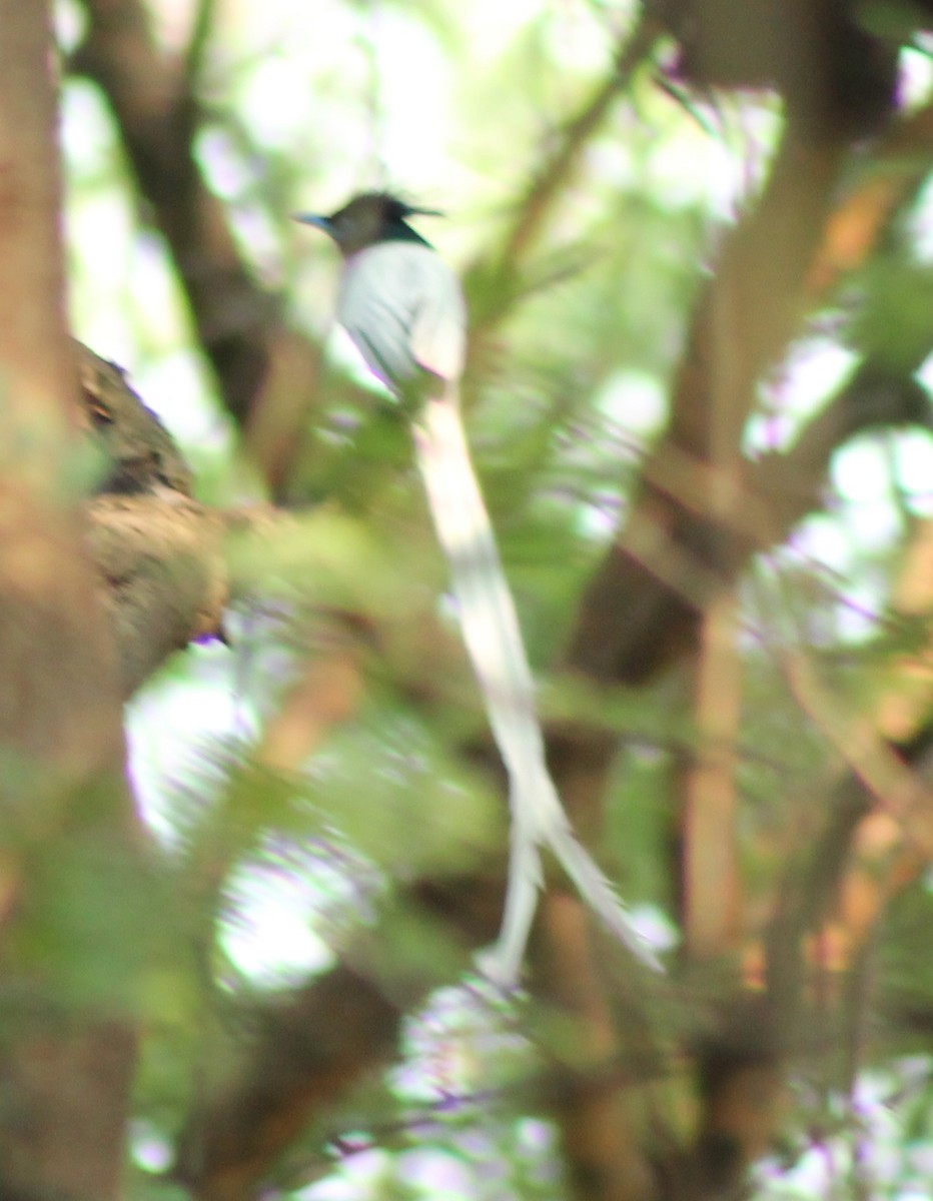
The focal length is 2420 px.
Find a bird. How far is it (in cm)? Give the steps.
Pixel: (427, 390)
Edges: (367, 192), (656, 967)
Size in the image = √((656 − 367)² + (967 − 192)²) = 827 px
Real size ≈ 36.5 cm
Distance from the camera = focal length × real size ÷ size in the image = 2420 × 36.5 ÷ 827 = 106.8 cm
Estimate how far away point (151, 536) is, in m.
1.052
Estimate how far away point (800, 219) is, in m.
1.191
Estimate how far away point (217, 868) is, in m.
0.796
